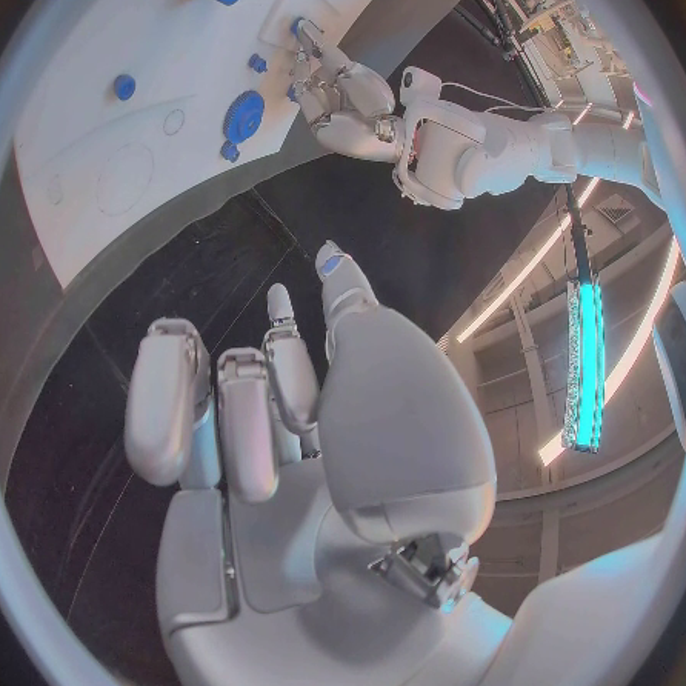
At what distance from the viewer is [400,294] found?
117.8 centimetres

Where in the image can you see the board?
(89,165)

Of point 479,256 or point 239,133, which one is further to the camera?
point 479,256

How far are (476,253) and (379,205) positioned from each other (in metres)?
0.63

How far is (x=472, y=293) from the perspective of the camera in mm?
1163

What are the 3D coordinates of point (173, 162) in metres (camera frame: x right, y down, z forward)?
(-0.182, -0.155, 0.143)

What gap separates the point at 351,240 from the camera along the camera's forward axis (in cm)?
103.6

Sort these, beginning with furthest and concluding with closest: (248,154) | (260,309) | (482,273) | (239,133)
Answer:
(482,273) → (260,309) → (248,154) → (239,133)

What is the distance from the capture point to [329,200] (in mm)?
935

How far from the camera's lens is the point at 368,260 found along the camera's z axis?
1088 millimetres

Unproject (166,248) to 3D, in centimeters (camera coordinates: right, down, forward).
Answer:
(-69.7, -29.6, 60.8)

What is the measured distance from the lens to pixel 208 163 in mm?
199

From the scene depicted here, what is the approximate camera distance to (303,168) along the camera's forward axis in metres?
0.84

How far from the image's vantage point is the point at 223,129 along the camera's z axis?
0.17 metres

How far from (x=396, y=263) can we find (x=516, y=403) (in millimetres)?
2464

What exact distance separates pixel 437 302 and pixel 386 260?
15.57 inches

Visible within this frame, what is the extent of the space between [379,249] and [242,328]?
2.466 ft

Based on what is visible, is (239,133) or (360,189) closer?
(239,133)
